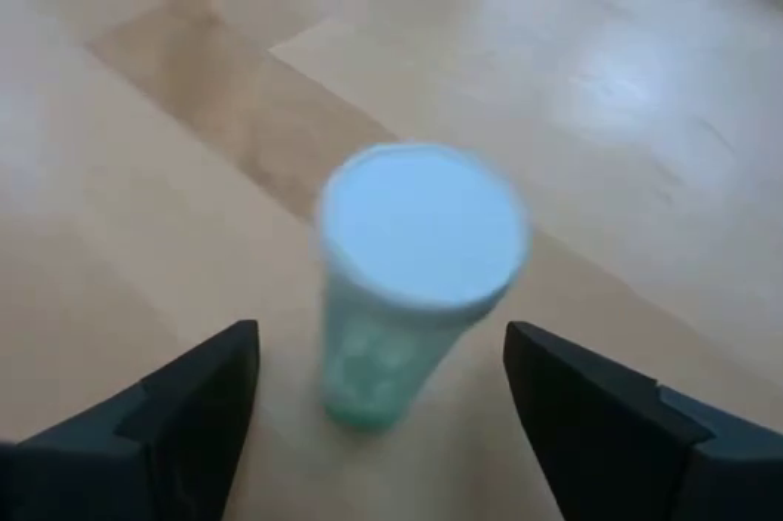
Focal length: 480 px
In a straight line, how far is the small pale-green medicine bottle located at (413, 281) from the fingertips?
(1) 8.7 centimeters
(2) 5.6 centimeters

2

